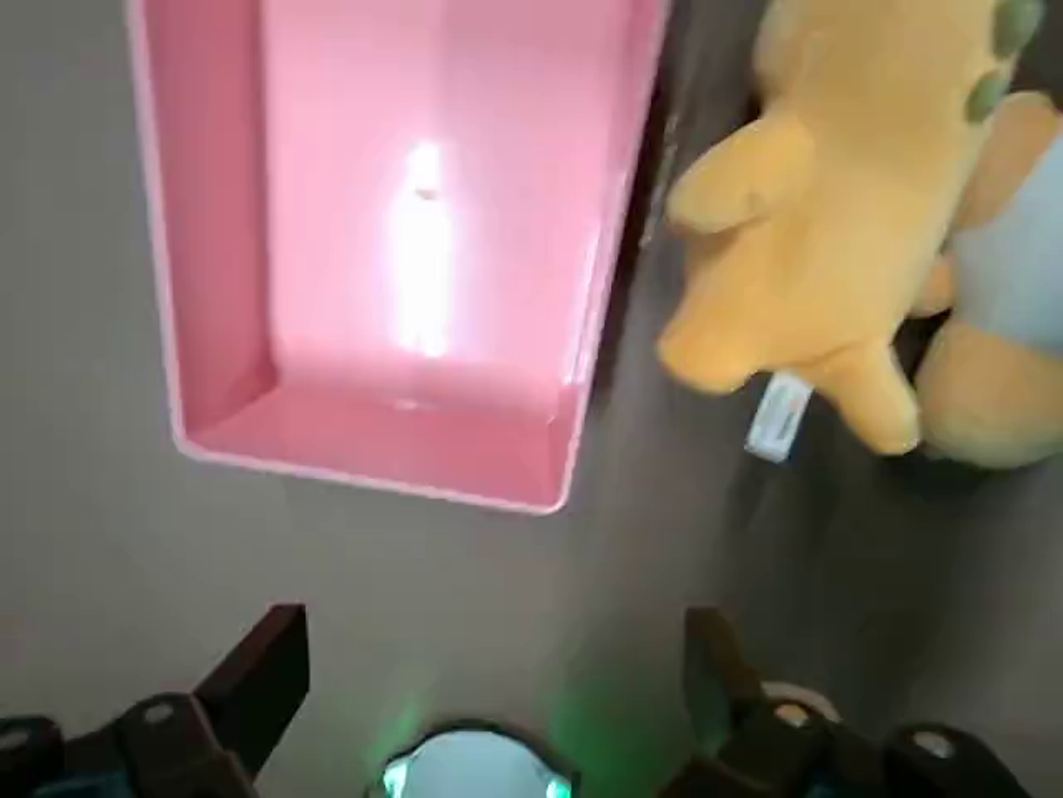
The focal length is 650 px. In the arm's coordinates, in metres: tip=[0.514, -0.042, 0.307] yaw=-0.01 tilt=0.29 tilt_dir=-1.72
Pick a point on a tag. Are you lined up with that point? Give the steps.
Tag: at (776, 423)
Spot straight below the gripper: (547, 299)
Gap right in the picture ≈ 0.125 m
Gap up in the picture ≈ -0.037 m
Picture right, in the arm's axes = (cos(yaw), sin(yaw)) = (cos(-0.01), sin(-0.01)) = (1.000, -0.010)
Picture up, in the arm's axes = (-sin(yaw), cos(yaw)) = (0.010, 1.000)
Move = gap right · picture right + gap up · picture up = 0.125 · (1.000, -0.010) + (-0.037) · (0.010, 1.000) = (0.125, -0.038) m
New position = tip + move = (0.514, -0.042) + (0.125, -0.038) = (0.639, -0.080) m
Distance to move = √(0.125² + (-0.038)²) = 0.131 m
Lined up (within 0.02 m)? 0.131 ≥ 0.02, so no
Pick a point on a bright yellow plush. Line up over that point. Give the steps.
Bright yellow plush: at (814, 216)
Spot straight below the gripper: (547, 299)
Gap right in the picture ≈ 0.132 m
Gap up in the picture ≈ 0.068 m
Picture right, in the arm's axes = (cos(yaw), sin(yaw)) = (cos(-0.01), sin(-0.01)) = (1.000, -0.010)
Picture up, in the arm's axes = (-sin(yaw), cos(yaw)) = (0.010, 1.000)
Move = gap right · picture right + gap up · picture up = 0.132 · (1.000, -0.010) + 0.068 · (0.010, 1.000) = (0.133, 0.067) m
New position = tip + move = (0.514, -0.042) + (0.133, 0.067) = (0.647, 0.025) m
Distance to move = √(0.133² + 0.067²) = 0.149 m
Lined up already (within 0.02 m)? 0.149 ≥ 0.02, so no
